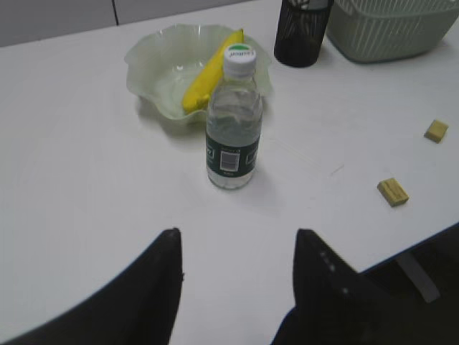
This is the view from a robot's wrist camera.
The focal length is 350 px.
Q1. I need the width of the bottle. Roughly is fine. Tell me briefly.
A1. The bottle: about 0.06 meters.

